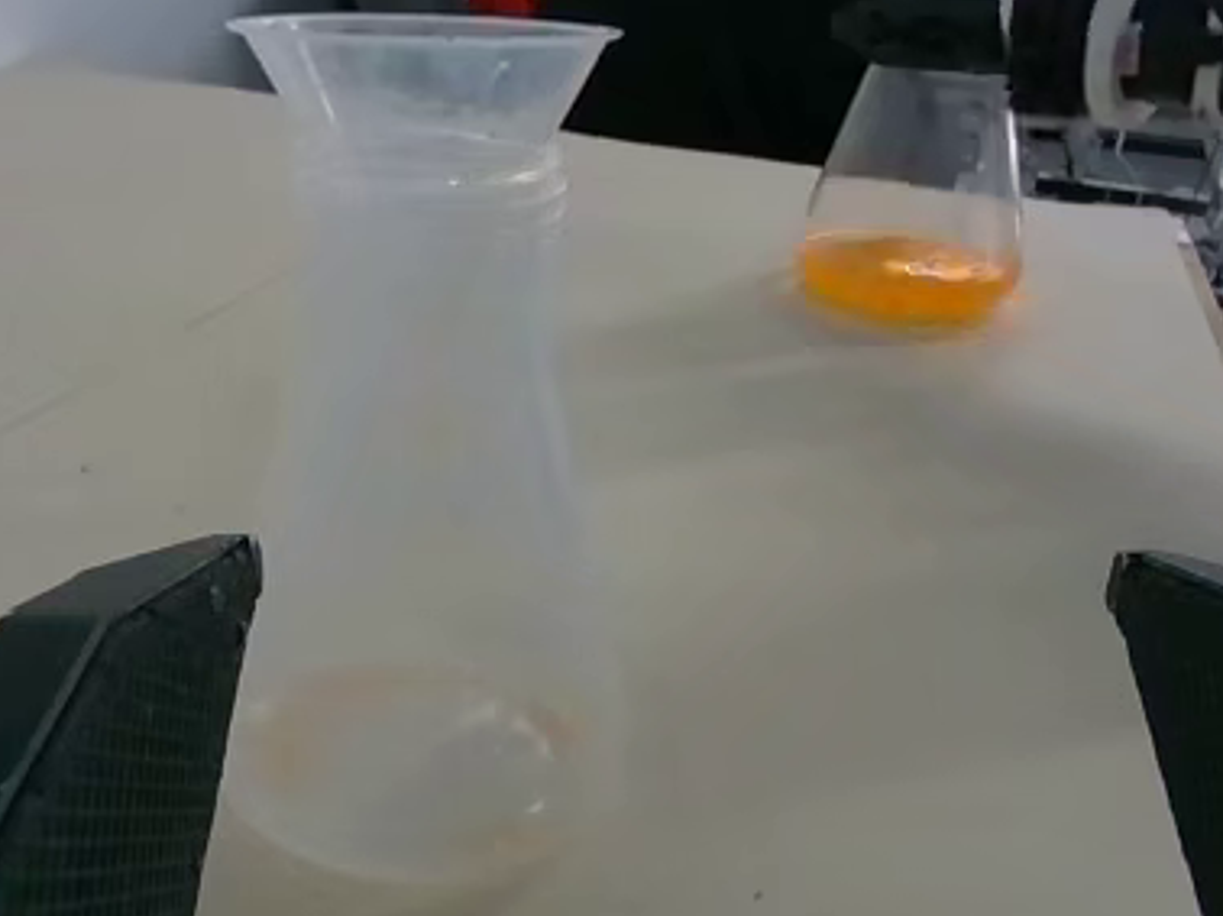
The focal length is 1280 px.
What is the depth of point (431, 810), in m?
0.245
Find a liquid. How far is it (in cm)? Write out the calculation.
Location: (881, 276)
Edges: (799, 269), (1014, 291)
Apparent size = sqrt((1014 - 799)^2 + (291 - 269)^2) = 216 px
Actual size ≈ 8.7 cm
Depth = focal length * actual size / apparent size = 1280 * 8.7 / 216 = 51.6 cm
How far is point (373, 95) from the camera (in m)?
0.174
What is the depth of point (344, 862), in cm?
23.3
